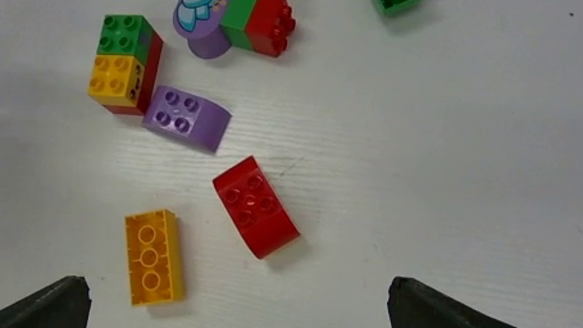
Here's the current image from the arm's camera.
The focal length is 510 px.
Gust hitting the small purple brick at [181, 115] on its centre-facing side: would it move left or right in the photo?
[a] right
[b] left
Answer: b
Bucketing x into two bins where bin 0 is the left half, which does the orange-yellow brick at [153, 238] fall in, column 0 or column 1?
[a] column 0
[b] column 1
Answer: a
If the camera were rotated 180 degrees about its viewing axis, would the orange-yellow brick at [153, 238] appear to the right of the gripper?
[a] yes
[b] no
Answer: a
